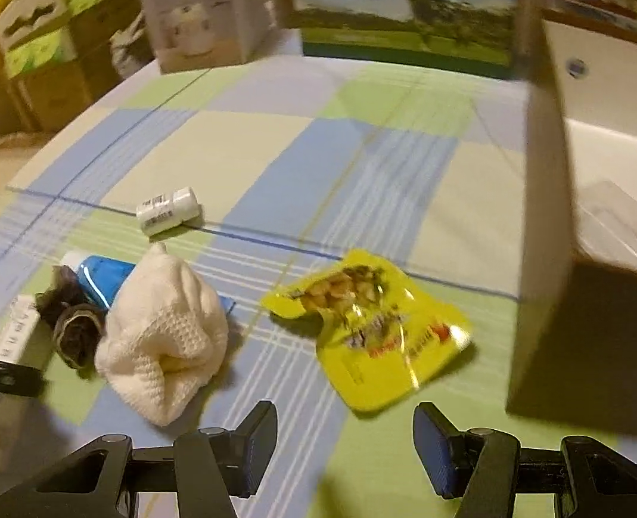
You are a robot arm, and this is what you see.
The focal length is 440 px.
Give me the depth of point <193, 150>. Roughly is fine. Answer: approx. 427mm
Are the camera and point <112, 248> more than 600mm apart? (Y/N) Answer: N
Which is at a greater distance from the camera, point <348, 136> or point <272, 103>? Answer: point <272, 103>
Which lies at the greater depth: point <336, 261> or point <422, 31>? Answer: point <422, 31>
